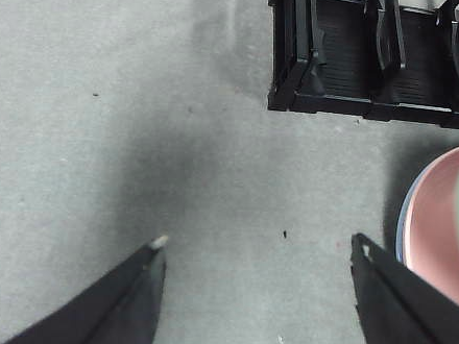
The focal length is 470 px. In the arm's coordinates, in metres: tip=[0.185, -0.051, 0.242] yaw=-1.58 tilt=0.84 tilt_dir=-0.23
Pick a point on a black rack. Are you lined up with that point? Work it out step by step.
Black rack: at (370, 57)
Where the gripper would land if lowered vertically: (186, 324)
Offset right in the image: about 0.148 m
Offset up in the image: about 0.220 m
Image right, in the arm's axes = (cos(yaw), sin(yaw)) = (cos(-1.58), sin(-1.58)) = (-0.009, -1.000)
Image up, in the arm's axes = (-sin(yaw), cos(yaw)) = (1.000, -0.009)
Move = offset right * image right + offset up * image up = 0.148 * (-0.009, -1.000) + 0.220 * (1.000, -0.009) = (0.219, -0.150) m
Target = tip + move = (0.185, -0.051) + (0.219, -0.150) = (0.404, -0.201) m
Distance to move = sqrt(0.219^2 + (-0.150)^2) = 0.265 m
Lined up (within 0.02 m)? 0.265 >= 0.02, so no
